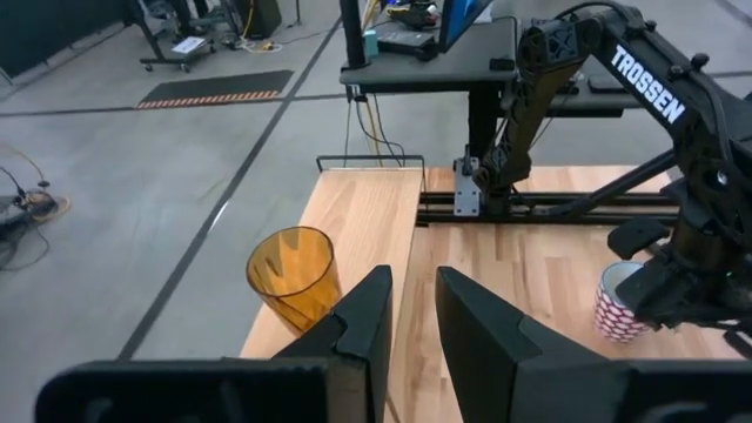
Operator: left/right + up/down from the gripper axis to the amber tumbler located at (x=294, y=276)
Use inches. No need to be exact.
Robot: left: 4 inches, down: 6 inches
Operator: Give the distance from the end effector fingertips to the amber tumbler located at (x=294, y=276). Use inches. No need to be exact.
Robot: 13 inches
